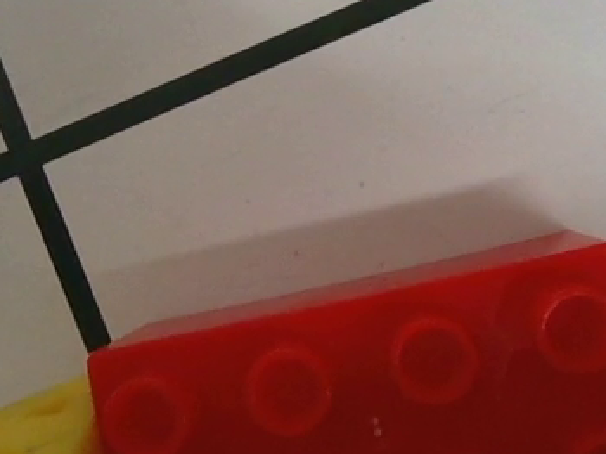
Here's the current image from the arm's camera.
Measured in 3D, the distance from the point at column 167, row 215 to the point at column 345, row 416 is 1.6 inches.
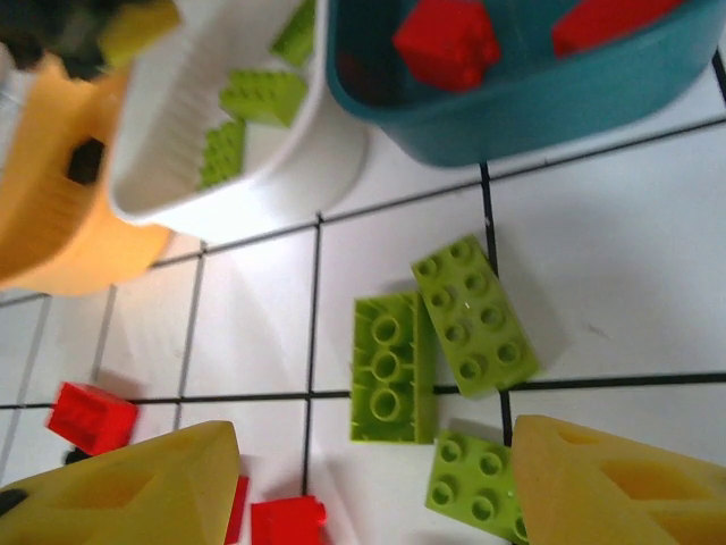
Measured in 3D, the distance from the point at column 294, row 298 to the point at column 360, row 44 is 5.5 inches.
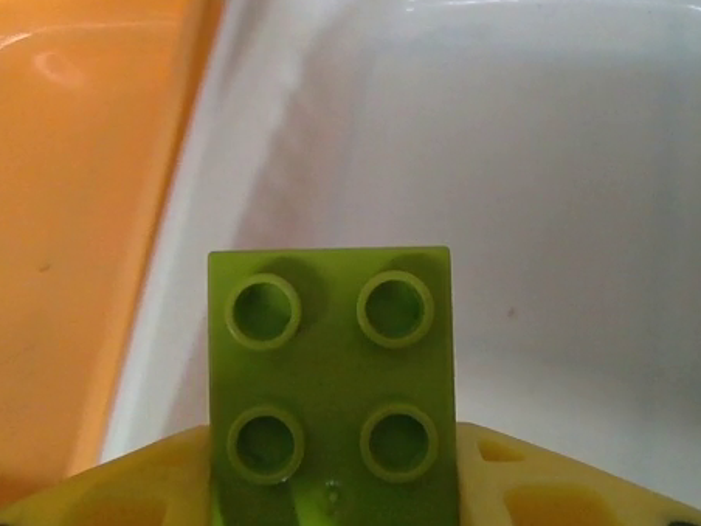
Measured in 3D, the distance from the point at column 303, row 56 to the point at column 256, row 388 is 5.6 inches.
